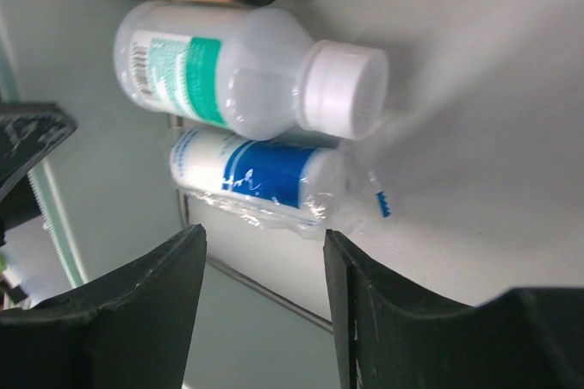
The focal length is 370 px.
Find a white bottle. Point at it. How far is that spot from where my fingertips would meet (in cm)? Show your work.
Where the fingertips would meet: at (263, 235), depth ≈ 14.9 cm
White bottle: at (226, 67), depth ≈ 11.7 cm
Forward = object depth - fingertip depth = 11.7 - 14.9 = -3.2 cm
Right of the fingertips ≈ -1.0 cm
Down from the fingertips ≈ -5.7 cm
Distance = √(forward² + right² + down²) = √((-3.2)² + (-1.0)² + (-5.7)²) = 6.6 cm
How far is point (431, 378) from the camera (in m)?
0.051
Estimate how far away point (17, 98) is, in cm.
13.8
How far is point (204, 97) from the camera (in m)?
0.126
